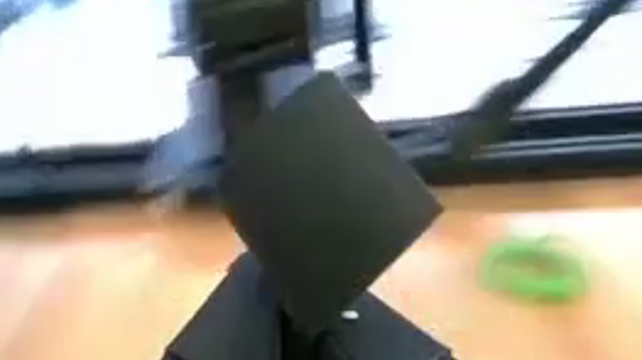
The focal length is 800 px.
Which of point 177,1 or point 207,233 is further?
point 207,233

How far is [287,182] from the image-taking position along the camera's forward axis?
0.274 ft

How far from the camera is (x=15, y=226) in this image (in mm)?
538

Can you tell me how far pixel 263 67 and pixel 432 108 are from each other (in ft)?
0.598

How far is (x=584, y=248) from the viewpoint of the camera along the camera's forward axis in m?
0.471

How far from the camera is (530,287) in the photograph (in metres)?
0.437

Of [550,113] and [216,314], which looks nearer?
[216,314]

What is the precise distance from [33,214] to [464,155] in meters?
0.301

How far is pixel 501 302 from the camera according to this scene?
432mm

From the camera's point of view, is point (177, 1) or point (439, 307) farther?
point (177, 1)

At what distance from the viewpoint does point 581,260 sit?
459 millimetres

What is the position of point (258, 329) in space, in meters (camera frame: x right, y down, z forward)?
(-0.007, 0.015, 0.081)

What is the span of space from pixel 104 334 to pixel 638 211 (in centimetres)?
32.0

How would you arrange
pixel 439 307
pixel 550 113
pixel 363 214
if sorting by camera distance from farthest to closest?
pixel 550 113
pixel 439 307
pixel 363 214

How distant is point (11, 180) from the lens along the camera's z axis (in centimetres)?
56.2

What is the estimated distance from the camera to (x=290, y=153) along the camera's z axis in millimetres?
83

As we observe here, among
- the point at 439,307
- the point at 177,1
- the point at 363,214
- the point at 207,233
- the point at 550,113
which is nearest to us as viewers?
the point at 363,214

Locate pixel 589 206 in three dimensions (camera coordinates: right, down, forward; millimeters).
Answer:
(159, 16, 508)

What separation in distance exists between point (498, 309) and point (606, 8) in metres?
0.203

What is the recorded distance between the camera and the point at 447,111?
63.0 centimetres

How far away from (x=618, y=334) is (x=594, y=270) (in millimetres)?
54

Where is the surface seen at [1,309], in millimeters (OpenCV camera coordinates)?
(-189, 77, 449)

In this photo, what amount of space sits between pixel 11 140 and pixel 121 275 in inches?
8.59
